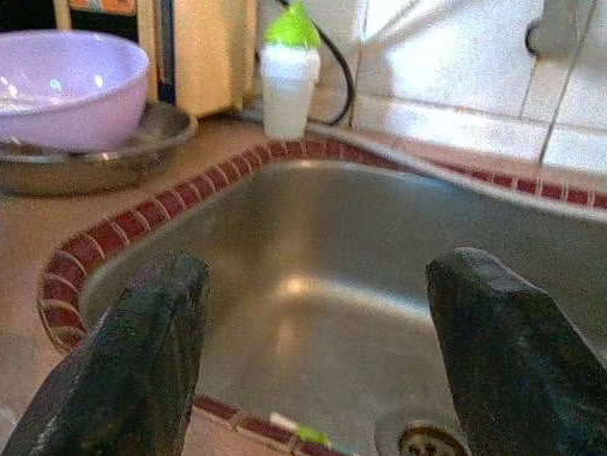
which nearer pixel [269, 90] vs pixel [348, 444]: Pixel [348, 444]
distance from pixel [196, 42] to pixel [516, 400]: 39.0 cm
camera-nearest of pixel [359, 228] and pixel [516, 400]: Pixel [516, 400]
distance camera to pixel [556, 31]: 37.7 cm
